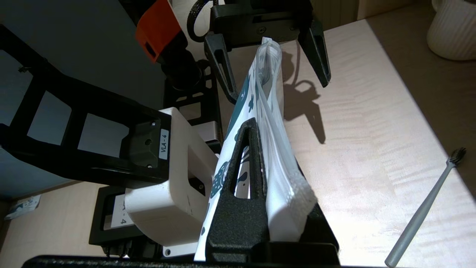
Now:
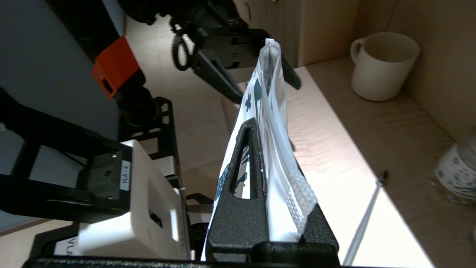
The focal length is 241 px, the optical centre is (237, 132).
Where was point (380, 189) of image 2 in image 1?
[451, 170]
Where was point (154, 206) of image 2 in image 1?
[196, 171]
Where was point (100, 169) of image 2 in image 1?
[140, 137]
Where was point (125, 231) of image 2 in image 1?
[165, 199]
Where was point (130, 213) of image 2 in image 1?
[168, 182]
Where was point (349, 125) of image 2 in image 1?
[417, 92]
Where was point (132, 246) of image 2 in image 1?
[172, 212]
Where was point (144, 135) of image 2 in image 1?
[188, 99]
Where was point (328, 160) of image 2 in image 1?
[385, 133]
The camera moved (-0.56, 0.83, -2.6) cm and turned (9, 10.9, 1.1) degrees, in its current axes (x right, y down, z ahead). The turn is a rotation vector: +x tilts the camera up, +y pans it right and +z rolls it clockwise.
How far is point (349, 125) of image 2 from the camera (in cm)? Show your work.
Match in image 1: (417, 92)
Lens distortion: small
Corrected for the turn = (417, 92) rotated by (-9, -10.9, -1.1) degrees = (352, 130)
Shift in y = 130 − 125 = 5 px, too small to triangulate
Estimated depth ≈ 44.2 cm
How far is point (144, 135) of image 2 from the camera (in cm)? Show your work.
Match in image 1: (188, 99)
Lens distortion: small
Corrected for the turn = (188, 99) rotated by (-9, -10.9, -1.1) degrees = (138, 138)
Shift in x = 138 − 144 = -6 px, too small to triangulate
Estimated depth ≈ 63.9 cm
